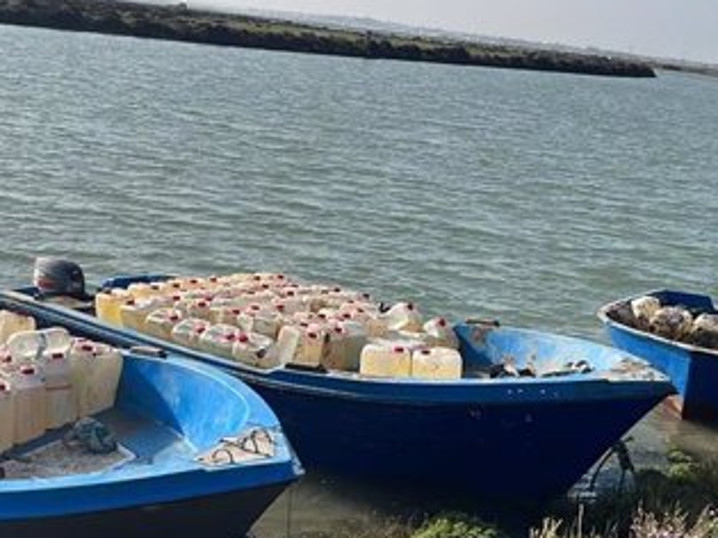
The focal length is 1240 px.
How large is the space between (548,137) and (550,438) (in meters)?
41.5

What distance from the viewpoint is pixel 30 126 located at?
3481cm

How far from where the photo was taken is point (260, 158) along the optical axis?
111ft

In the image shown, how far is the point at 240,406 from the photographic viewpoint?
9.45 meters

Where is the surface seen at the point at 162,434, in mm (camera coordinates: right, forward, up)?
(-1603, 10034, -1351)

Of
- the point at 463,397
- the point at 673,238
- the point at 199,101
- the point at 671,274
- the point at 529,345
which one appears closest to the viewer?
the point at 463,397

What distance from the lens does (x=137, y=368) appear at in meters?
10.6

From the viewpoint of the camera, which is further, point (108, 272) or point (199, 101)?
point (199, 101)

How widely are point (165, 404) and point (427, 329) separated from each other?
303cm

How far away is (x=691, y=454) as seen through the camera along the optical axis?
1336 centimetres

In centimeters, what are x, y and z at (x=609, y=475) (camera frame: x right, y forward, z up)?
(255, 1254, -210)

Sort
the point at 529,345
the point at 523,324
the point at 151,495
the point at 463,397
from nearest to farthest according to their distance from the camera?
the point at 151,495
the point at 463,397
the point at 529,345
the point at 523,324

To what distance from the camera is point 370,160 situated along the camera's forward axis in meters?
36.4

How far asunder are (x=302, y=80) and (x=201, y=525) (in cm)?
5978

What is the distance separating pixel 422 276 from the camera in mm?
21326

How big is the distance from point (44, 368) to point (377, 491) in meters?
3.24

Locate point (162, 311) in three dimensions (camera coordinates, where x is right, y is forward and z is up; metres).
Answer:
(-1.92, 12.04, -0.41)

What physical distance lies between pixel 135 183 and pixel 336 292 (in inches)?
597

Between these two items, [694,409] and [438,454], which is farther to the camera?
[694,409]

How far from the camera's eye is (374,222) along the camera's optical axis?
26094mm

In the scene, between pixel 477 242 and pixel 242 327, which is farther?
pixel 477 242

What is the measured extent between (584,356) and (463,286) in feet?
30.4

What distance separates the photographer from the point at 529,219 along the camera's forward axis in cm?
2877
